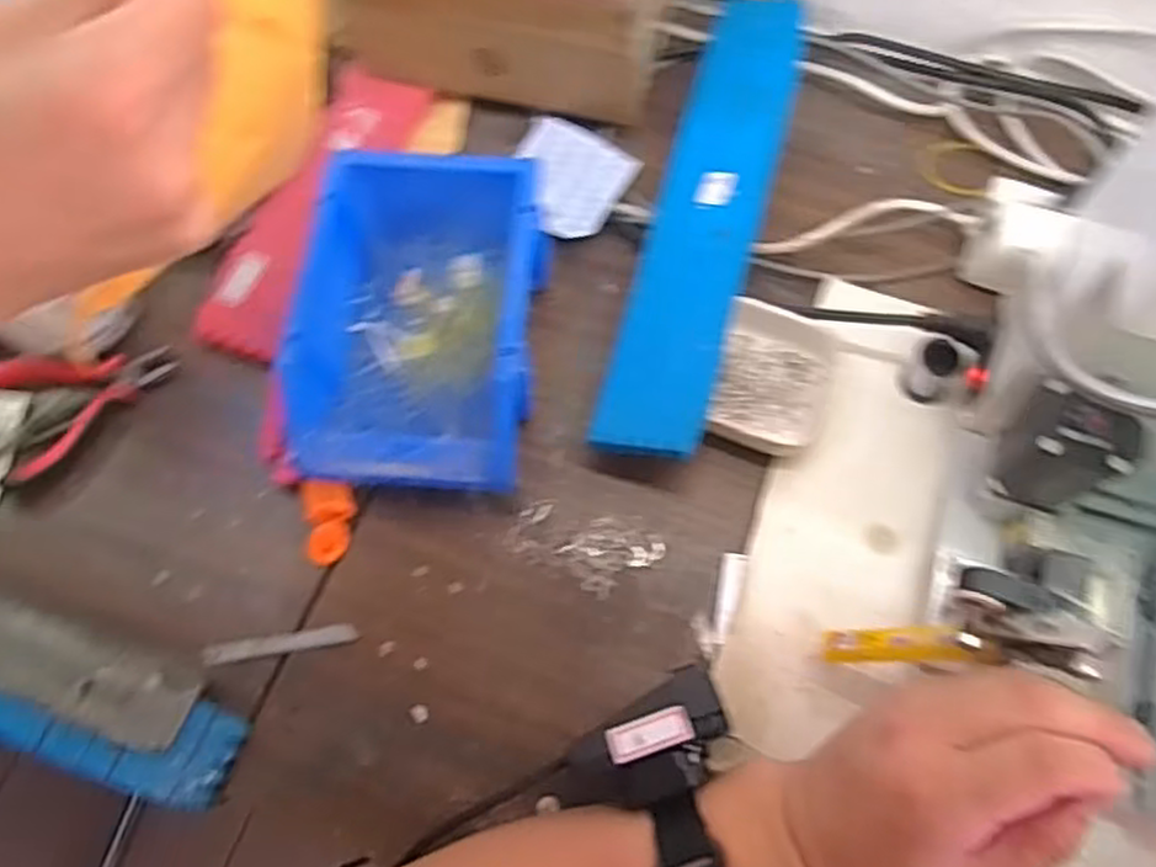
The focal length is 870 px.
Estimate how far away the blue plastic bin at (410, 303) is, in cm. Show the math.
Edge pixels: (410, 154), (410, 490)
True span ≈ 19.3 cm
Span in pixels = 490 - 154 = 336 px
Distance from the camera = focal length * true span / span in pixels = 870 * 19.3 / 336 = 50.0 cm
